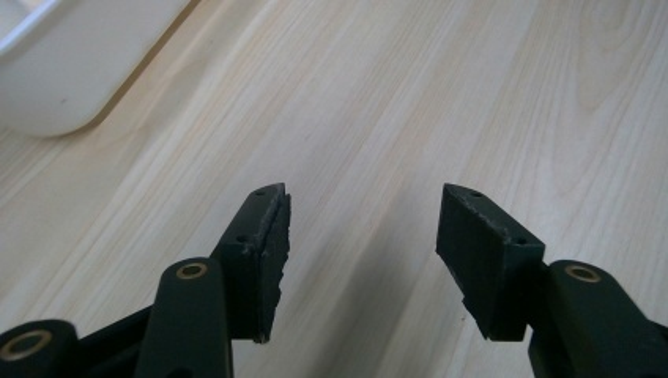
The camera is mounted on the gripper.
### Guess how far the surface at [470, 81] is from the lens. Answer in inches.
6.2 in.

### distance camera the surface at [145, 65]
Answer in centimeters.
16.5 cm.

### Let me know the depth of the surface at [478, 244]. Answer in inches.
3.1 in.

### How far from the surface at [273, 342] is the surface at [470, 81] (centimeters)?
13.8 cm.

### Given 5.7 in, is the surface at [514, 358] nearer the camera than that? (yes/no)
Yes.

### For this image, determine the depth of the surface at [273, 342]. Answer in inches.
4.7 in.

